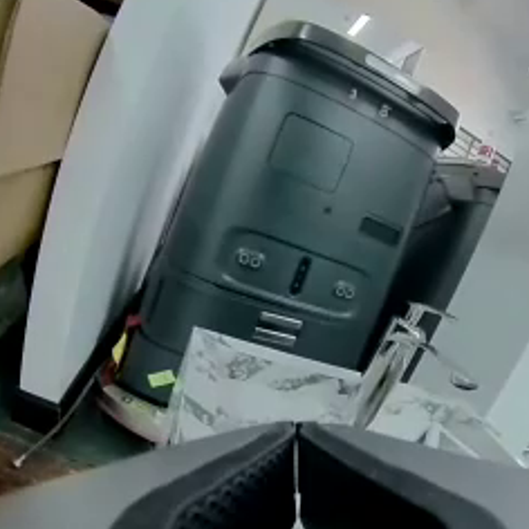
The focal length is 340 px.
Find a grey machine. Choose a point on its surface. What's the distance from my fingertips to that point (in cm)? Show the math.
Where the fingertips would meet: at (316, 412), depth ≈ 11.0 cm
Grey machine: at (317, 220), depth ≈ 71.1 cm
Forward = object depth - fingertip depth = 71.1 - 11.0 = 60.1 cm
Right of the fingertips ≈ 4.2 cm
Down from the fingertips ≈ -12.9 cm
Straight-line distance = √(forward² + right² + down²) = √(60.1² + 4.2² + (-12.9)²) = 61.6 cm
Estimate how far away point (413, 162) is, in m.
0.746
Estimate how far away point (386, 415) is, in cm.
44.7
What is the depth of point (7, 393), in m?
0.657
